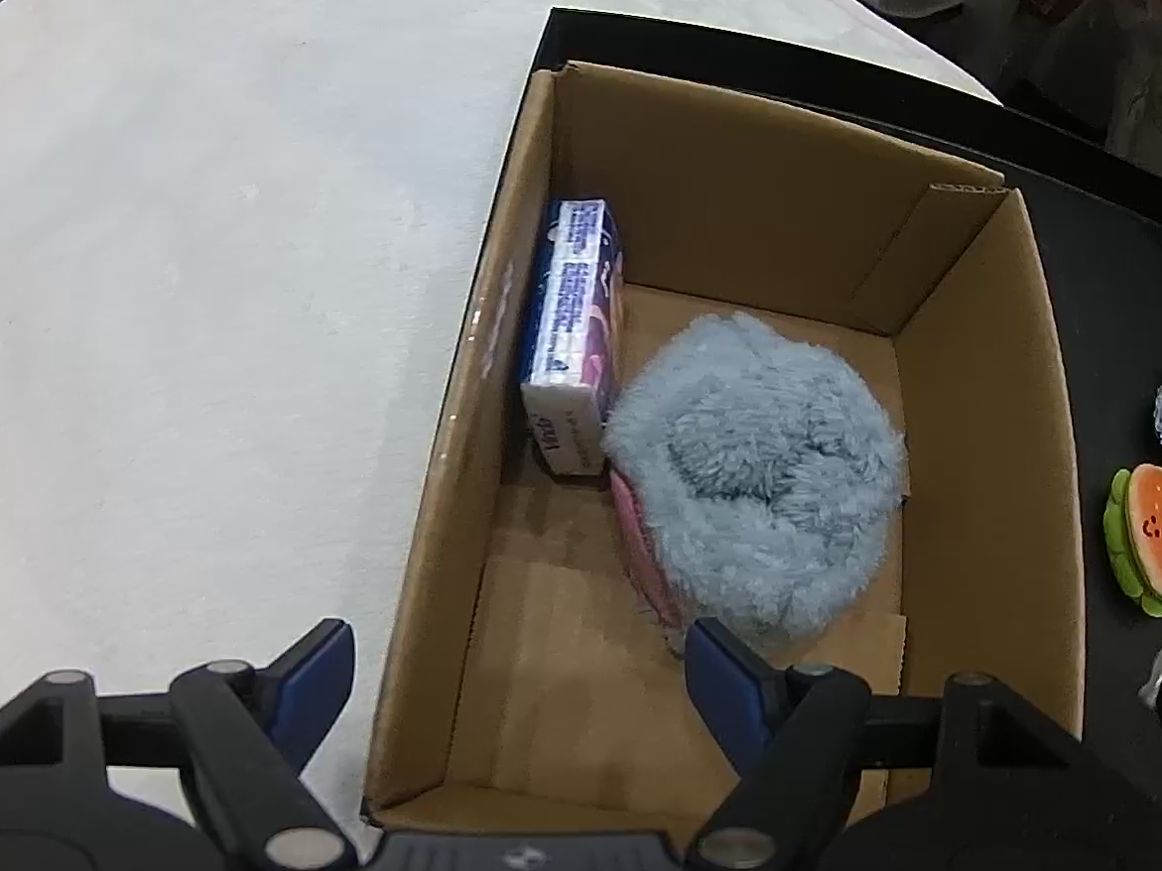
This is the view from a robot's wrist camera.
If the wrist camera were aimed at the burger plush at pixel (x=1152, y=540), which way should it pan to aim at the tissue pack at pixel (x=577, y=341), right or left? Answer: left
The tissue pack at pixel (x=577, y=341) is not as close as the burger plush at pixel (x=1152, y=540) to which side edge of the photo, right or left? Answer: right
